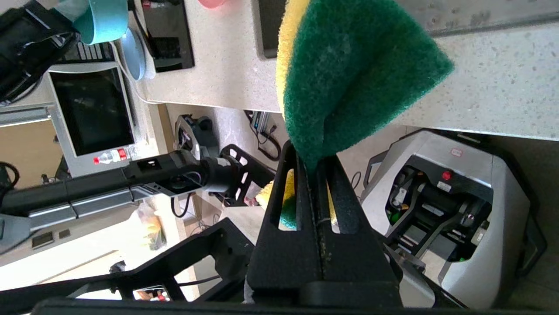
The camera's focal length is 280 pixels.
| pixel x=534, y=107-pixel x=477, y=280 closer to camera | pixel x=534, y=107 |
| pixel x=476, y=232 camera depth | 98 cm |
| camera range to pixel x=128, y=78 | 125 cm |
| pixel x=462, y=180 distance from viewpoint | 89 cm |
| pixel x=444, y=262 camera depth | 108 cm |
